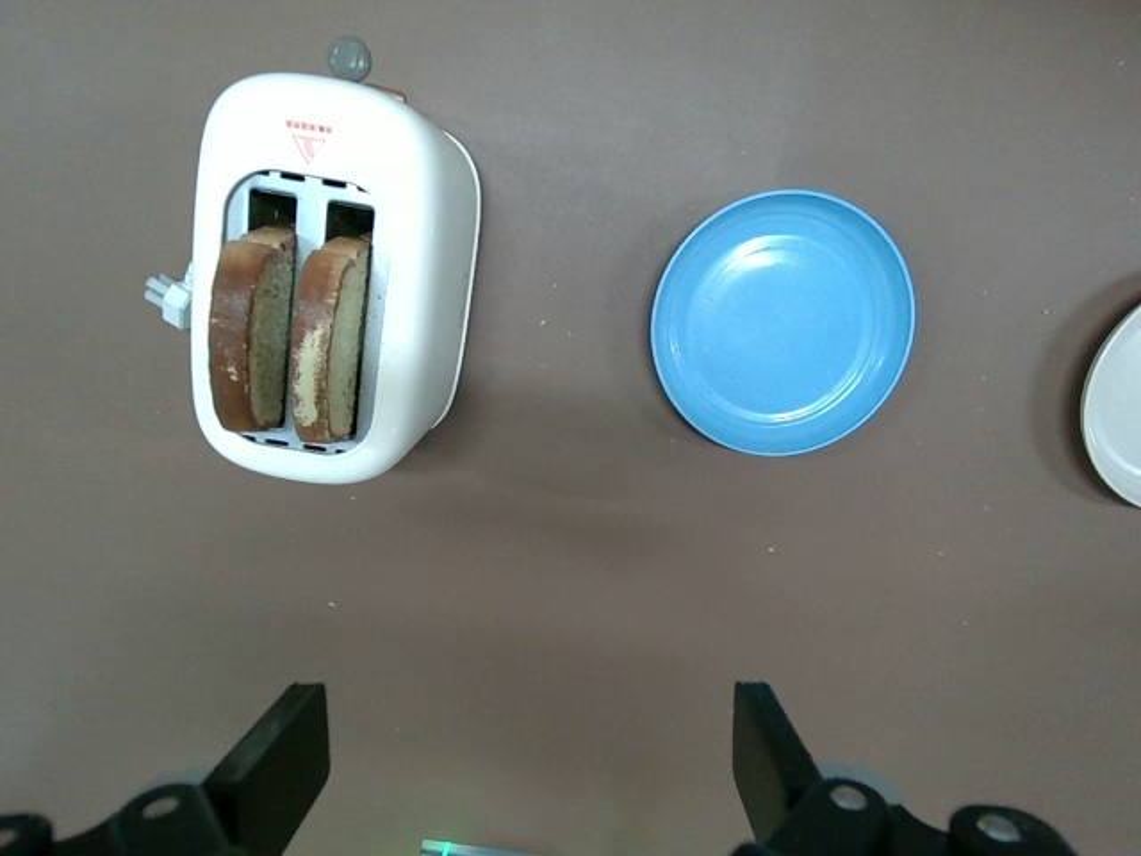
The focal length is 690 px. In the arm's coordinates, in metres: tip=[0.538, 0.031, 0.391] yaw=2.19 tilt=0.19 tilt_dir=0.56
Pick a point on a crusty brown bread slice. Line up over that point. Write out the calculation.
Crusty brown bread slice: at (255, 263)
Going straight down, the gripper lands at: (568, 374)
Error right in the image: about -0.145 m
Error up in the image: about 0.097 m
Image right, in the arm's axes = (cos(yaw), sin(yaw)) = (cos(2.19), sin(2.19)) = (-0.580, 0.814)
Image up, in the arm's axes = (-sin(yaw), cos(yaw)) = (-0.814, -0.580)
Move = error right * image right + error up * image up = -0.145 * (-0.580, 0.814) + 0.097 * (-0.814, -0.580) = (0.005, -0.174) m
Goal = tip + move = (0.538, 0.031) + (0.005, -0.174) = (0.543, -0.143) m
Distance to move = sqrt(0.005^2 + (-0.174)^2) = 0.174 m
Already lined up (within 0.02 m)? 0.174 >= 0.02, so no
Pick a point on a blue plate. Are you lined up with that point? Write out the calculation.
Blue plate: at (781, 325)
Going straight down, the gripper lands at: (568, 374)
Error right in the image: about 0.166 m
Error up in the image: about 0.036 m
Image right, in the arm's axes = (cos(yaw), sin(yaw)) = (cos(2.19), sin(2.19)) = (-0.580, 0.814)
Image up, in the arm's axes = (-sin(yaw), cos(yaw)) = (-0.814, -0.580)
Move = error right * image right + error up * image up = 0.166 * (-0.580, 0.814) + 0.036 * (-0.814, -0.580) = (-0.126, 0.114) m
Goal = tip + move = (0.538, 0.031) + (-0.126, 0.114) = (0.412, 0.145) m
Distance to move = sqrt((-0.126)^2 + 0.114^2) = 0.170 m
Lined up (within 0.02 m)? 0.170 >= 0.02, so no
